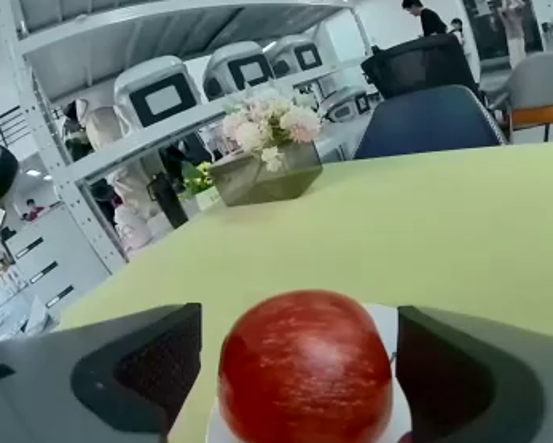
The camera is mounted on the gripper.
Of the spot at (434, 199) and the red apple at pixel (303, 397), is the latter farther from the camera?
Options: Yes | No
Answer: No
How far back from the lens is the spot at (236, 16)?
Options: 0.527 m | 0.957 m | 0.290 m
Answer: 0.957 m
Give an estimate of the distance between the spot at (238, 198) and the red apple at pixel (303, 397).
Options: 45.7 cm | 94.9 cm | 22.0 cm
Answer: 45.7 cm
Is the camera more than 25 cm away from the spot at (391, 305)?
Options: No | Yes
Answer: No
